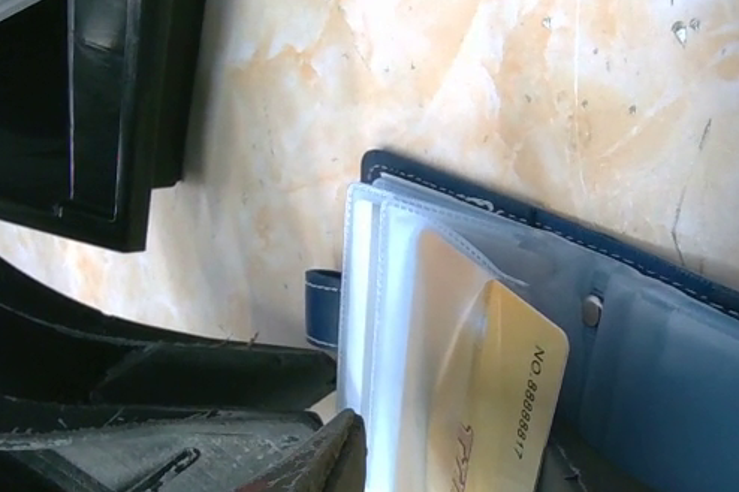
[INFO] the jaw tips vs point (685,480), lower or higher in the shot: higher
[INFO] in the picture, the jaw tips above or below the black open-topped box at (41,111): below
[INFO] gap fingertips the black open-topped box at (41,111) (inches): 9.2
